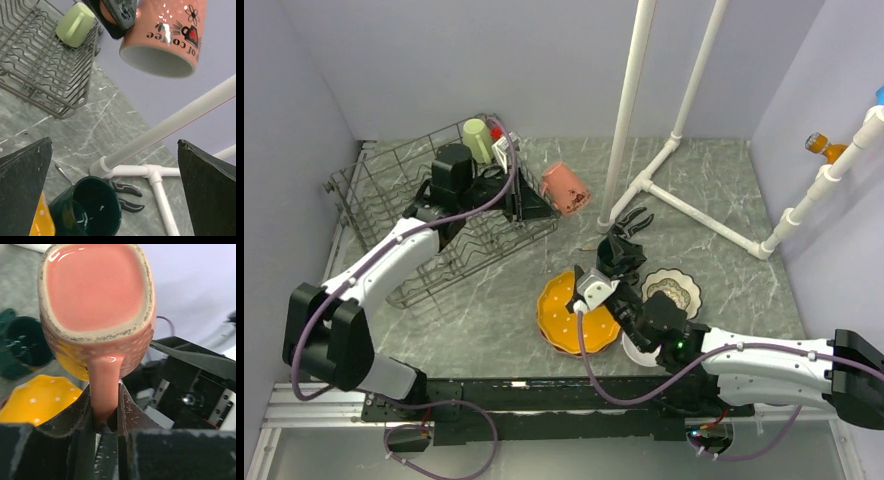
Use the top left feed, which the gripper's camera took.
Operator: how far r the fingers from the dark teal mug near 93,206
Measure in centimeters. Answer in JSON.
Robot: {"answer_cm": 23.9}
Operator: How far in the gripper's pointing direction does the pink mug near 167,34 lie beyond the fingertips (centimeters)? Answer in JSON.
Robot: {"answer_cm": 6.9}
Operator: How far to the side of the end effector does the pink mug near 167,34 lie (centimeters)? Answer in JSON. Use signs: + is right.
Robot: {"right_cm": 4.0}
